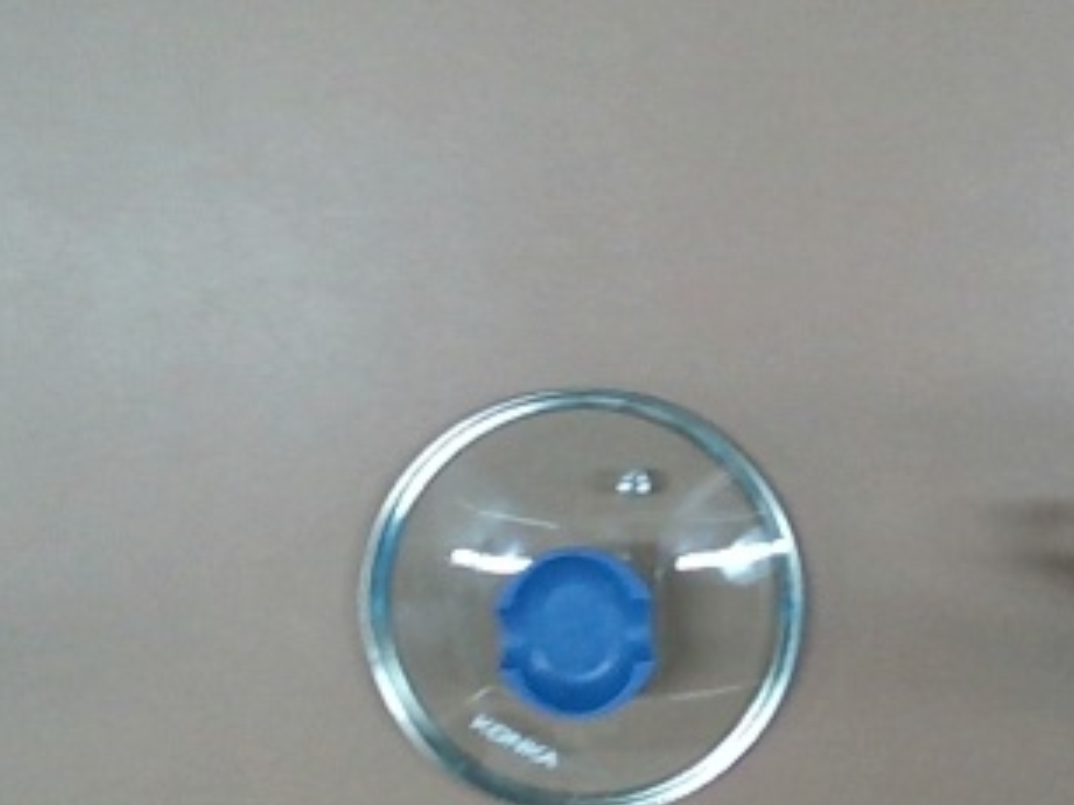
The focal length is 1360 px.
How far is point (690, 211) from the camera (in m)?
0.527
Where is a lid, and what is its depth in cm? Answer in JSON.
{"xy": [582, 603], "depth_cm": 48.7}
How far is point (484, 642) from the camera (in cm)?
54.3
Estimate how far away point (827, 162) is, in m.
0.527
